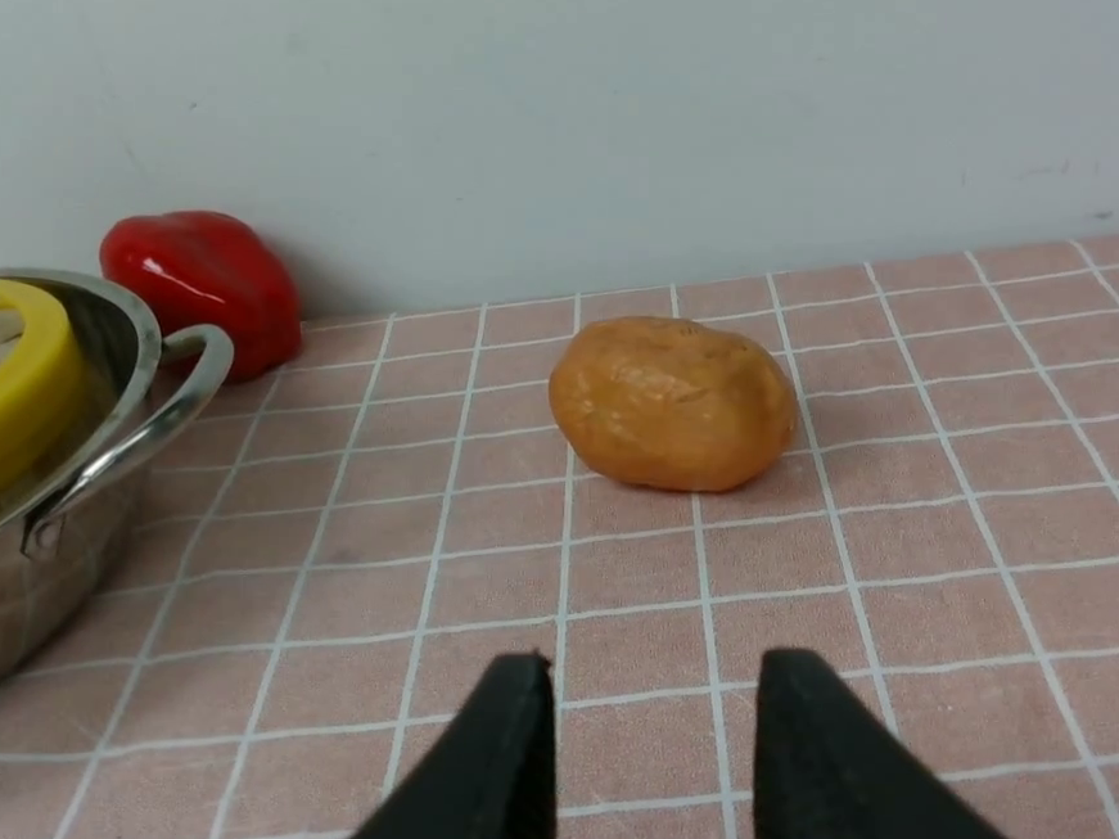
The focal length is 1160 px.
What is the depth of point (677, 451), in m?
0.412
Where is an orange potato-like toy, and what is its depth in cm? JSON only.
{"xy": [672, 402], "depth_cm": 40.8}
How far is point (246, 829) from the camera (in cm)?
33.4
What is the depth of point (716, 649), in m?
0.366
